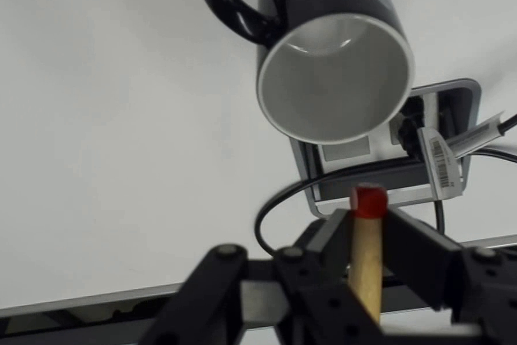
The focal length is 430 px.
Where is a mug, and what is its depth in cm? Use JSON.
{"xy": [336, 62], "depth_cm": 30.0}
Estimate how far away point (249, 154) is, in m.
0.402
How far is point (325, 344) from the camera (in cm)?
8.8
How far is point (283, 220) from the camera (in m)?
0.486
